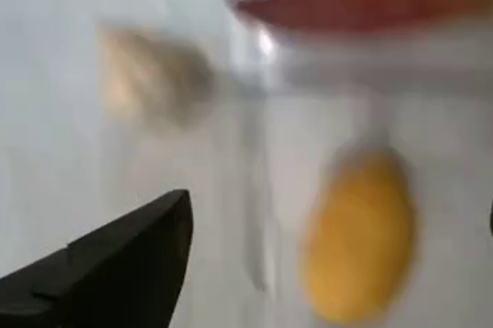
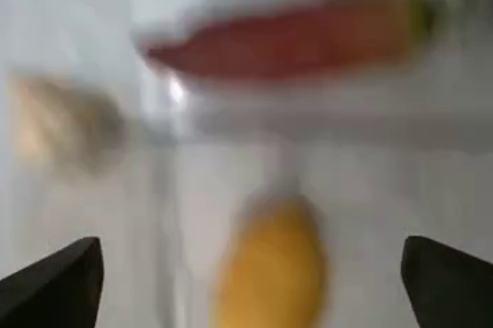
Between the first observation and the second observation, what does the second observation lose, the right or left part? left
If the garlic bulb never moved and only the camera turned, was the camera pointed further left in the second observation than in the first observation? no
